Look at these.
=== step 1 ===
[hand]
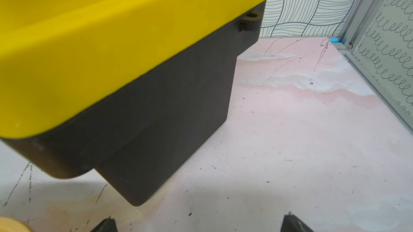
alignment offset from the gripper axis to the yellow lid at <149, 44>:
2cm to the left; 8cm up
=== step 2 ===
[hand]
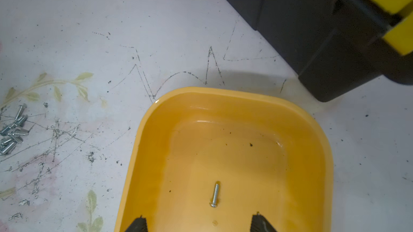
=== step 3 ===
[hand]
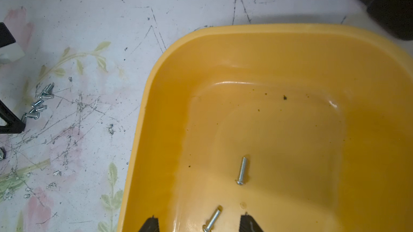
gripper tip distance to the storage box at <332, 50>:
12cm
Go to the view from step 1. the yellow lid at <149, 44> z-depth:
8cm
